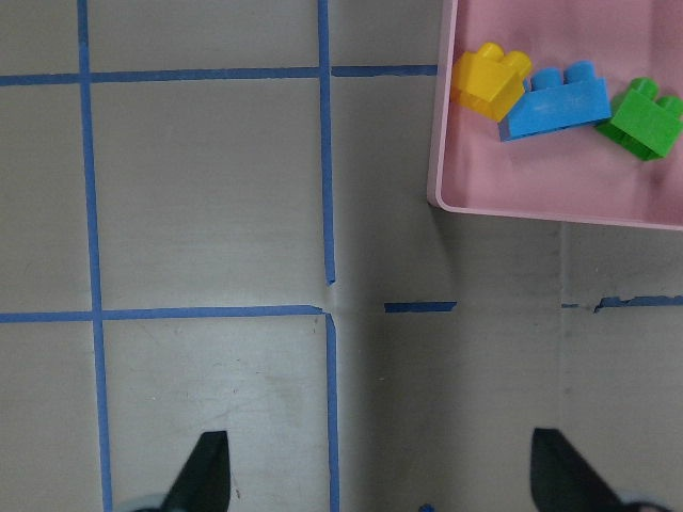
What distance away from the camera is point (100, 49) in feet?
1.593

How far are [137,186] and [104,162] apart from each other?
0.040 m

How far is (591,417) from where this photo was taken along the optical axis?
51.4 cm

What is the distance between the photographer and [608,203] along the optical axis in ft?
1.633

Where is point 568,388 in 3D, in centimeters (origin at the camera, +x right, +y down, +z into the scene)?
(23.0, 13.9, 51.2)

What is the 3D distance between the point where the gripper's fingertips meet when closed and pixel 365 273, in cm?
34.4

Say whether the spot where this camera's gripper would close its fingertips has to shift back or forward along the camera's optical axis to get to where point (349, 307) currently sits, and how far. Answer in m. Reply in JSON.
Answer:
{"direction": "forward", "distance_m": 0.344}

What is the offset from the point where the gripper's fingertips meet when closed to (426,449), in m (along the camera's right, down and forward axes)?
(0.072, 0.145, 0.355)

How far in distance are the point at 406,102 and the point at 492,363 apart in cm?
27.9

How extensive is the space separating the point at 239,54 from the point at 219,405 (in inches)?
14.00

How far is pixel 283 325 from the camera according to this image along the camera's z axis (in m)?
0.505

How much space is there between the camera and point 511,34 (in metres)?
0.485

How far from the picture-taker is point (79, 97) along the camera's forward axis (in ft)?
1.604

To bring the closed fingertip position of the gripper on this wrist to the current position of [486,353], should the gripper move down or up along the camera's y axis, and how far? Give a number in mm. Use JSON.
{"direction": "down", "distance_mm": 43}

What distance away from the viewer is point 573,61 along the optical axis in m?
0.487

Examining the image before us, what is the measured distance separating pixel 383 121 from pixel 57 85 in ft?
1.070

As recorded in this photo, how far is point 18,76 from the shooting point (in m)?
0.487

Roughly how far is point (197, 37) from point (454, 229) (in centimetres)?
31.7

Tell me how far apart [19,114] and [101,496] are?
1.318 ft

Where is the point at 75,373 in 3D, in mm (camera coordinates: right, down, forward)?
(-280, 123, 508)

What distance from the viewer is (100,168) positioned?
1.621ft

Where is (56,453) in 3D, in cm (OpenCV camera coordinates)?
(-30.3, 20.8, 51.4)
